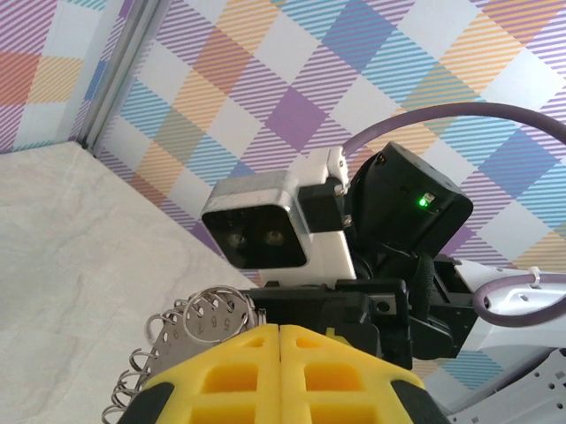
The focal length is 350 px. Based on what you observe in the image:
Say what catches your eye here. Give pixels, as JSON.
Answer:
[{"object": "keyring", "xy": [205, 311]}]

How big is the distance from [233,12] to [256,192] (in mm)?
585

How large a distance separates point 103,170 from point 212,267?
0.288 meters

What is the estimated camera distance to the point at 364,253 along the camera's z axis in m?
0.230

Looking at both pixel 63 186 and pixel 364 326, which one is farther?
pixel 63 186

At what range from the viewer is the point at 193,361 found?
0.235ft

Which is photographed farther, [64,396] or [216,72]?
[216,72]

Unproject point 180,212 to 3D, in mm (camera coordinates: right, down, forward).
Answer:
(-217, -2, 777)

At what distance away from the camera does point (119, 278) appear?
0.516 meters

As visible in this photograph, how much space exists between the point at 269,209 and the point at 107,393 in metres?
0.372

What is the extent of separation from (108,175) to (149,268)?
235 mm

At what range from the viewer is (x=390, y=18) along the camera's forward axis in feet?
1.838

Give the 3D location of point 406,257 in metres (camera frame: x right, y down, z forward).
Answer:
(0.085, 0.029, 0.228)

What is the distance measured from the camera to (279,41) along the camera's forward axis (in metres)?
0.612

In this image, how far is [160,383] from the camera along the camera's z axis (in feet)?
0.209

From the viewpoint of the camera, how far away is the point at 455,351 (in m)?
0.247

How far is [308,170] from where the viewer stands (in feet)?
0.526

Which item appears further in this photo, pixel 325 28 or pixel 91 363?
pixel 325 28
